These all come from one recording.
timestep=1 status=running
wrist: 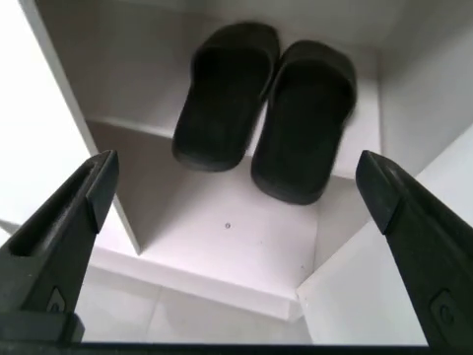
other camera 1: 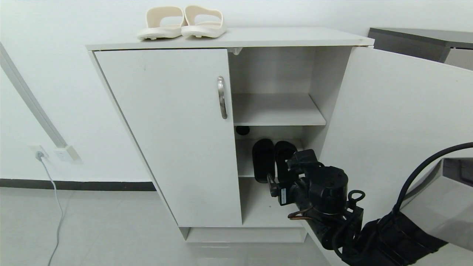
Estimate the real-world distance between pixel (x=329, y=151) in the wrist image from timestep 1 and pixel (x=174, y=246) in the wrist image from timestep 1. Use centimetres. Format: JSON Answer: {"value_cm": 28.9}
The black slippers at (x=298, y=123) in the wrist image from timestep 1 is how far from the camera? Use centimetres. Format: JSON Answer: {"value_cm": 33.5}
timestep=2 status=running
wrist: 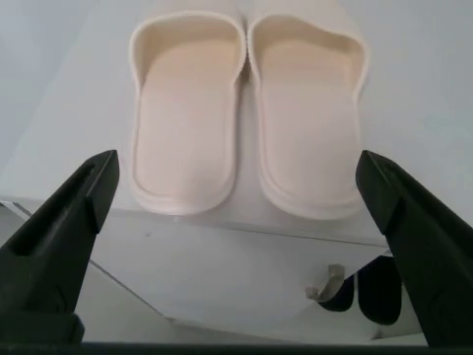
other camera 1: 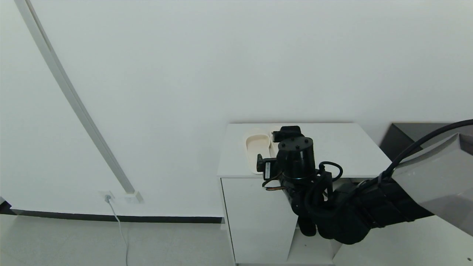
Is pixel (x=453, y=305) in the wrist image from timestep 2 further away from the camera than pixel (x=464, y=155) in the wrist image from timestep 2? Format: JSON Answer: {"value": false}
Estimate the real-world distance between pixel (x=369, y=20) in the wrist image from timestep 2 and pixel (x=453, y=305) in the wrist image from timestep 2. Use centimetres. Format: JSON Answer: {"value_cm": 31.8}
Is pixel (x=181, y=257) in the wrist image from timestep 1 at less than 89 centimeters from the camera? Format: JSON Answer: {"value": true}
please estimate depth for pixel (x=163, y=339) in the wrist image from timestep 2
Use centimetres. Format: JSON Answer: {"value_cm": 83.0}
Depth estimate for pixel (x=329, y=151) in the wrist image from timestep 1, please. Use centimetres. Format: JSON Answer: {"value_cm": 32.4}
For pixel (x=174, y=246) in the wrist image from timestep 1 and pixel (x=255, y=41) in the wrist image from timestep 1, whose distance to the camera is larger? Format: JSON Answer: {"value": "pixel (x=174, y=246) in the wrist image from timestep 1"}
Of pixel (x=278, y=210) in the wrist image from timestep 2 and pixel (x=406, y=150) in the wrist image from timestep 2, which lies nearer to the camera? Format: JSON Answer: {"value": "pixel (x=278, y=210) in the wrist image from timestep 2"}
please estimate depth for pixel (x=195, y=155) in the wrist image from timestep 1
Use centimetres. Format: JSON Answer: {"value_cm": 31.8}
